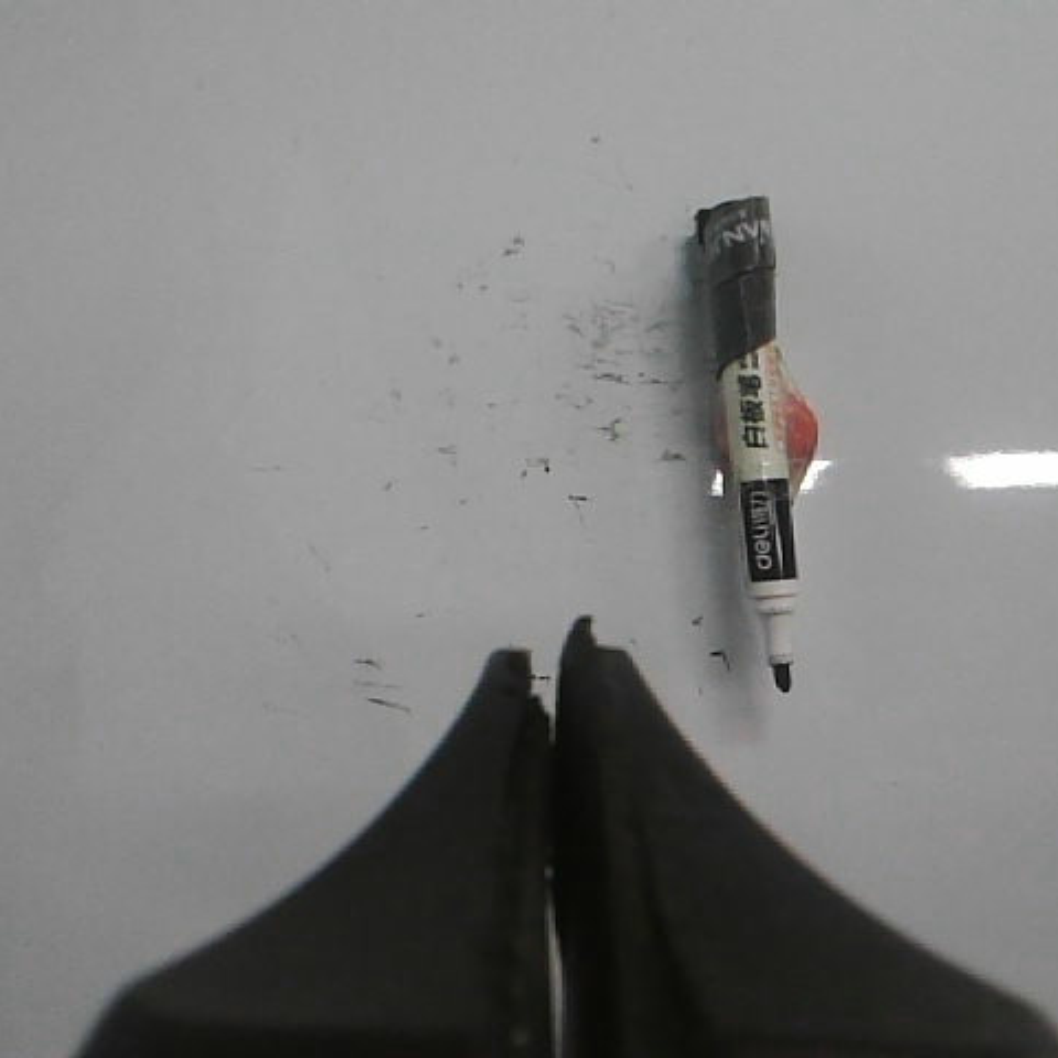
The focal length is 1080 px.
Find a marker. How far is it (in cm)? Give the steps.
Position in the image: (735, 230)
Endpoints: (737, 202), (795, 601)
Span in pixels = sqrt((795 - 737)^2 + (601 - 202)^2) = 403 px
Physical span: about 11.2 cm
Distance from the camera = focal length * physical span / span in pixels = 1080 * 11.2 / 403 = 30.0 cm
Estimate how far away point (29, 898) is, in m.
0.328
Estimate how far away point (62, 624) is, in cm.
33.4
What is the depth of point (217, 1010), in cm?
5.4
